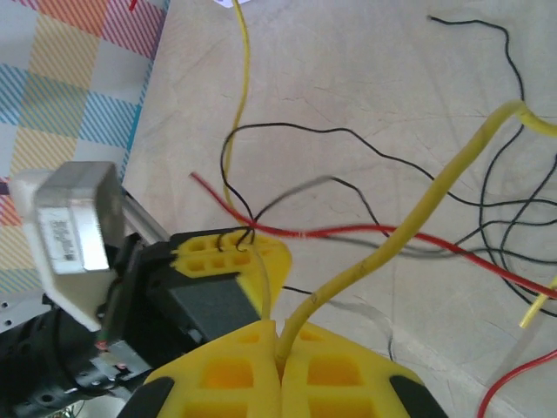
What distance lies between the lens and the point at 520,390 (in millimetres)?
204

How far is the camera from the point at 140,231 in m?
0.567

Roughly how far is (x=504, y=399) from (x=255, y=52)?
392mm

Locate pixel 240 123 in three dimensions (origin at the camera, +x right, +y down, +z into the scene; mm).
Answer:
(-40, -104, 408)

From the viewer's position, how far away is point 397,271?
262 millimetres

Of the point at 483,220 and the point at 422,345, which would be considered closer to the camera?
the point at 483,220

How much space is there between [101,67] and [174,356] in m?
0.568

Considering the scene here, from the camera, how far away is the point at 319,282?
0.311 m

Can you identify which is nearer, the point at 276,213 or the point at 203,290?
the point at 203,290

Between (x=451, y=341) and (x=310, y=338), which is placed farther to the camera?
(x=451, y=341)

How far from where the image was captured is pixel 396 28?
0.913 ft

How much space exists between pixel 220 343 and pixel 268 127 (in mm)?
320

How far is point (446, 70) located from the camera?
0.248 m

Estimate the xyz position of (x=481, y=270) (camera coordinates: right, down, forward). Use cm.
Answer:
(13.6, 4.0, 22.3)

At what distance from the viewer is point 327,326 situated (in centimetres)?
30.1

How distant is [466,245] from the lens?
230mm

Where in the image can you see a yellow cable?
[409,233]

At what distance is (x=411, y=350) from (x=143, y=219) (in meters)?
0.458
